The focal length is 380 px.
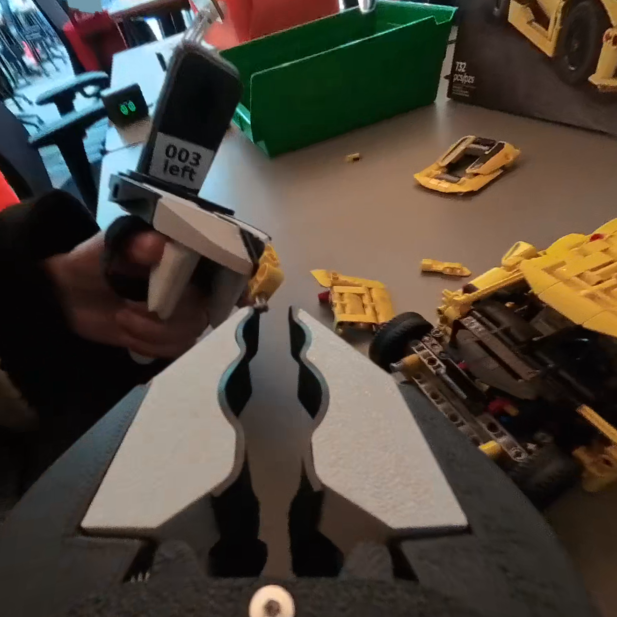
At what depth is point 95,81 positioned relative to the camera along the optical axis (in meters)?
1.25

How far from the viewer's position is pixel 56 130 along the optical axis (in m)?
0.83

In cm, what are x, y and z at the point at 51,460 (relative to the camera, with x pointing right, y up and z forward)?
(-16.4, -9.7, 21.7)

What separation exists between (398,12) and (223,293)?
64.1cm

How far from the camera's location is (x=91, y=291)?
24.9 centimetres

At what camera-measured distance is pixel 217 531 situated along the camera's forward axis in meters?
0.07

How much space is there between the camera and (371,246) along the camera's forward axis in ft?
1.22

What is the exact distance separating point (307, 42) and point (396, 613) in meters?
0.78

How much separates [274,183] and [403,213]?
18.1 centimetres

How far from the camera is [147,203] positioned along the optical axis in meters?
0.18

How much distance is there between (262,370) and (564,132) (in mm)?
446

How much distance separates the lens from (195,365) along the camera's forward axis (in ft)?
0.33

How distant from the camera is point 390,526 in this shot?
61 mm

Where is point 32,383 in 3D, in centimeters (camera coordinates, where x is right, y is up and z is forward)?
(-21.0, -5.7, 26.4)

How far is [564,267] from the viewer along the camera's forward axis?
0.673 ft

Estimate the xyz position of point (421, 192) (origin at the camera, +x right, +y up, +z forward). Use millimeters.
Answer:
(117, 120, 430)
